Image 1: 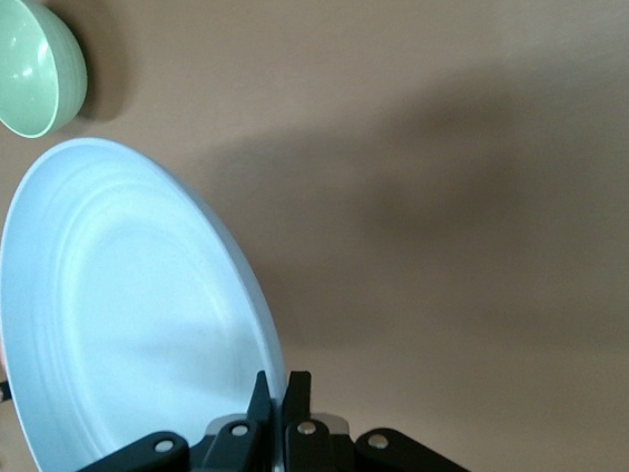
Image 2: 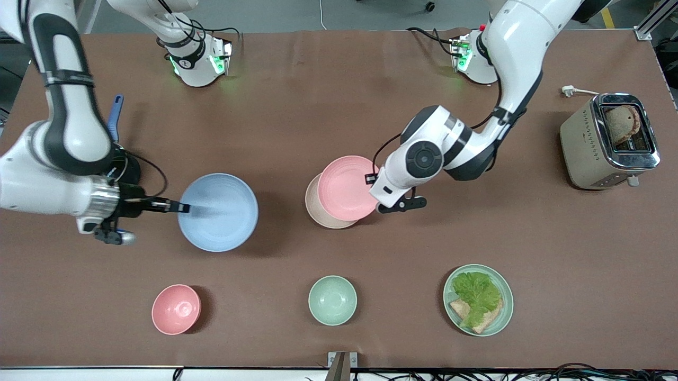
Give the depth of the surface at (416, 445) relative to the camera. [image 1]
I'd say 4.2 inches.

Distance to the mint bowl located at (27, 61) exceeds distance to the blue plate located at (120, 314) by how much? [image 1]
Approximately 9.2 inches.

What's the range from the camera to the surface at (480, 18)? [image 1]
Estimated at 10.6 inches.

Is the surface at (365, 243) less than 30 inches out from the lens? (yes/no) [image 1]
yes

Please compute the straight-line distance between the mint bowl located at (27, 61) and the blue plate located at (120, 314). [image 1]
About 15.2 inches, straight-line.

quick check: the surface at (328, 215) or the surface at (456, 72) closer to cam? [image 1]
The surface at (456, 72) sits closer.

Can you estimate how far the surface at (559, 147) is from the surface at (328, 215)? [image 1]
Somewhere around 7.0 inches.

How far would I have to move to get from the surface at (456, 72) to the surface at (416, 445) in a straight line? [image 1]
Best guess: 9.9 inches.

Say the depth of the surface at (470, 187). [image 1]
Close to 12.1 inches.

